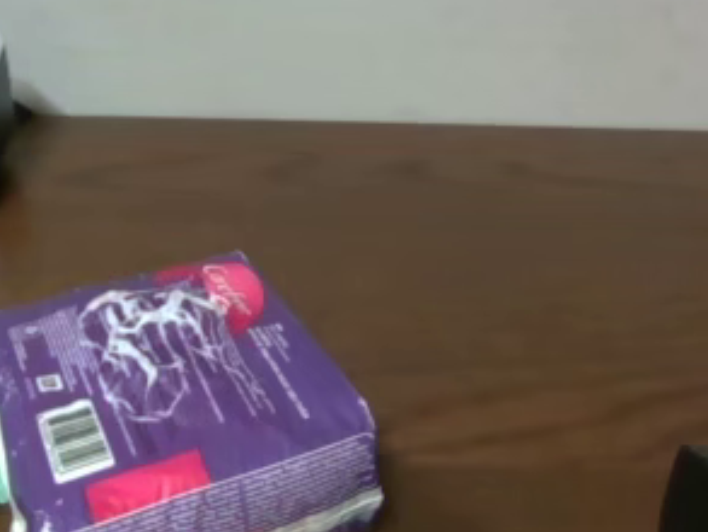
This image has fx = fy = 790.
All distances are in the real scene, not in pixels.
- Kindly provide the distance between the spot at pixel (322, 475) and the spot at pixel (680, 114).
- It's about 50.1 cm.
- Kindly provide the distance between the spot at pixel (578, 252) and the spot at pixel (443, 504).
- It's about 21.6 cm.
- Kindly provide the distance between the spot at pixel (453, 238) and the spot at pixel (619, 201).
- It's about 13.1 cm.
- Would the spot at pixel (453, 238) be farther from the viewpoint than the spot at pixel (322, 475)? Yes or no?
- Yes
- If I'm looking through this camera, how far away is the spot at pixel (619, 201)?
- It's about 53.8 cm away.
